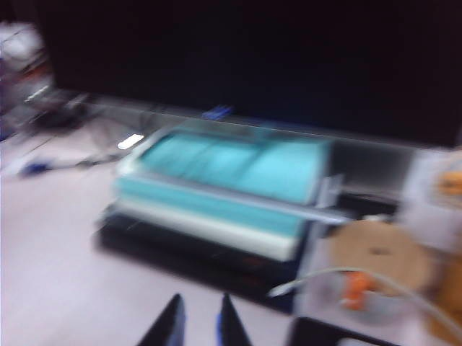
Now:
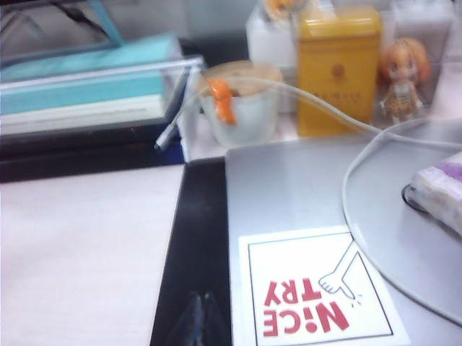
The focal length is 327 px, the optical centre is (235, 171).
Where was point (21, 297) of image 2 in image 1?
out of view
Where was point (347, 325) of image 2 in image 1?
out of view
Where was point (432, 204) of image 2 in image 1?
out of view
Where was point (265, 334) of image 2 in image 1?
out of view
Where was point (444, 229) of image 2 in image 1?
out of view
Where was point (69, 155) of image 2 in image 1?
[191, 263]
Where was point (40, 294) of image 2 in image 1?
out of view
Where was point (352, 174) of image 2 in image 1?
out of view
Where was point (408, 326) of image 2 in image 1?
out of view
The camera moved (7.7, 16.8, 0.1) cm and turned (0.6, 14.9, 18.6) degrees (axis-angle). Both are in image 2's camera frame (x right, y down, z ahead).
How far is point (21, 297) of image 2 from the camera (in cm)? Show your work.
Match in image 1: out of view, so can't triangulate
Depth ~ 26.1 cm
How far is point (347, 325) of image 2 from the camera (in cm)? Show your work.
Match in image 1: out of view, so can't triangulate
Depth ~ 18.9 cm
